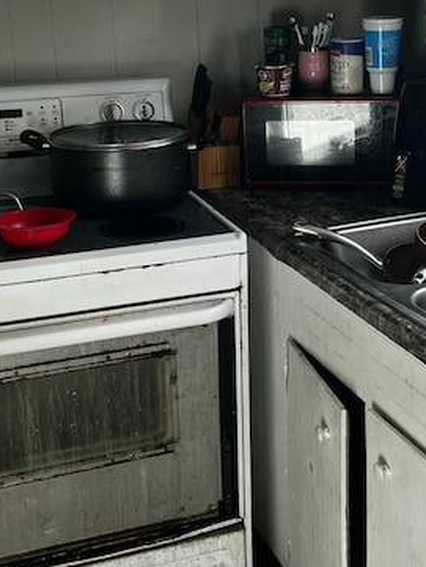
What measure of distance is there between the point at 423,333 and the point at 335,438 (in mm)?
363

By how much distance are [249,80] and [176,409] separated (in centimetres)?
100

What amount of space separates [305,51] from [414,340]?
112 centimetres

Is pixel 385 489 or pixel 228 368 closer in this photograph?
pixel 385 489

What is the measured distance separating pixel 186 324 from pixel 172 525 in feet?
1.38

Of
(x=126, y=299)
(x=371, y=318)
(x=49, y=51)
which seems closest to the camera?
(x=371, y=318)

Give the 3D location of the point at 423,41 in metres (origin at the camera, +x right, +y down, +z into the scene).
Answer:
(0.55, -0.63, 2.50)

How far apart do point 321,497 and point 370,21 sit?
1.08m

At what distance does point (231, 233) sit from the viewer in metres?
1.96

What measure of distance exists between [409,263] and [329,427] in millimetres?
354

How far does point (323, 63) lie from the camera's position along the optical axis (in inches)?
93.4

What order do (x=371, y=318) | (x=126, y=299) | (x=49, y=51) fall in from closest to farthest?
1. (x=371, y=318)
2. (x=126, y=299)
3. (x=49, y=51)

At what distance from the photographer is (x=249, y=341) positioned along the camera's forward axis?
2171mm

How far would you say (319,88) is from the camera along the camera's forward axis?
239cm

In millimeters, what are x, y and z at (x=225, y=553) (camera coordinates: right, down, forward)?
(30, 545, 2115)

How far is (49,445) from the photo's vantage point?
76.7 inches

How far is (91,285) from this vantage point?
188 centimetres

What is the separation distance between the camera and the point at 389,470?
163cm

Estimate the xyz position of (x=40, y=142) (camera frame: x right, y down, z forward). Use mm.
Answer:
(-389, -321, 2229)

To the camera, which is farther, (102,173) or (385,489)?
(102,173)

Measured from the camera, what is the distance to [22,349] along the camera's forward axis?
6.11 ft

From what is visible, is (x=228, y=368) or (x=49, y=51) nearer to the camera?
(x=228, y=368)

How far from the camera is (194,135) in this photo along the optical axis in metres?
2.48
